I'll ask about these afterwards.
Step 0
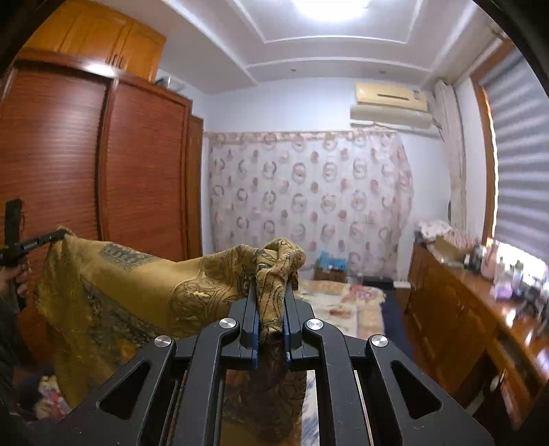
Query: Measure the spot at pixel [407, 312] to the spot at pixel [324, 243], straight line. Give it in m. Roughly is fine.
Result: 1.2
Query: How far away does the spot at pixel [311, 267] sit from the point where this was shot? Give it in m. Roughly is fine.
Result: 2.2
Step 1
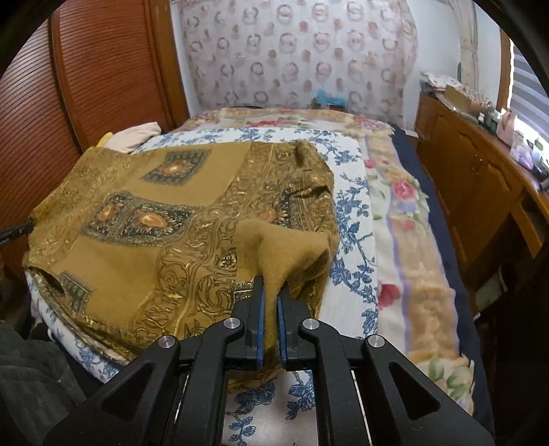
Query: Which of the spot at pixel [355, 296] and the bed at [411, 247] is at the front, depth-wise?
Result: spot at pixel [355, 296]
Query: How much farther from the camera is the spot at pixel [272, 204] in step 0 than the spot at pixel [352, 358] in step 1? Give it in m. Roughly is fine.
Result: 2.2
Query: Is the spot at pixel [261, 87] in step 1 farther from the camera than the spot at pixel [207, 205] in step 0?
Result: Nope
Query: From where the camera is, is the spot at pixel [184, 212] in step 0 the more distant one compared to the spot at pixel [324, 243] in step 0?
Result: Nope
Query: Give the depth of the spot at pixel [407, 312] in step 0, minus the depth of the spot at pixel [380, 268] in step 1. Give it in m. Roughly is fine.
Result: 1.3
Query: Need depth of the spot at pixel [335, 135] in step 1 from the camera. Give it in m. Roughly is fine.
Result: 0.4
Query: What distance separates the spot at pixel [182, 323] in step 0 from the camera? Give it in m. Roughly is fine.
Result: 0.1
